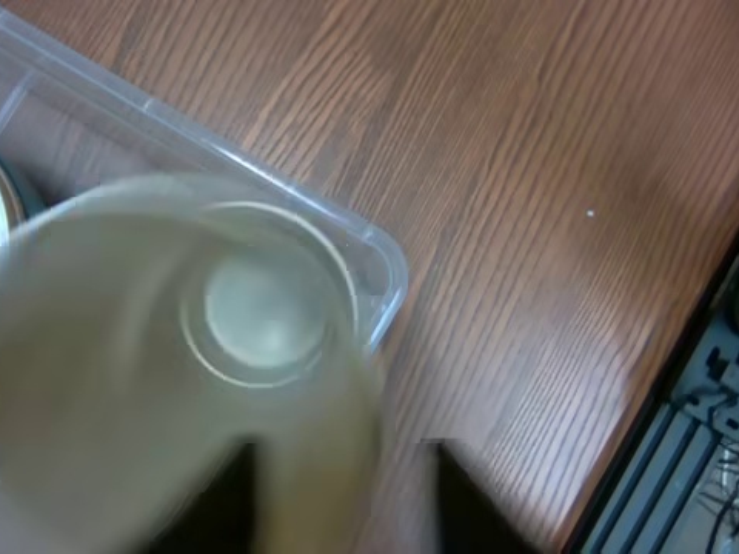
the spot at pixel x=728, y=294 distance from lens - 37.6 centimeters
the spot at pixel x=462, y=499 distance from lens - 7.1 centimeters
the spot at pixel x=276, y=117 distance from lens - 37.0 centimeters
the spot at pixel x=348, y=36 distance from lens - 37.7 centimeters
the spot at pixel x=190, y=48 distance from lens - 36.5 centimeters
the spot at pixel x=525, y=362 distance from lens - 39.0 centimeters
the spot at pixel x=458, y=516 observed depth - 6.7 centimeters
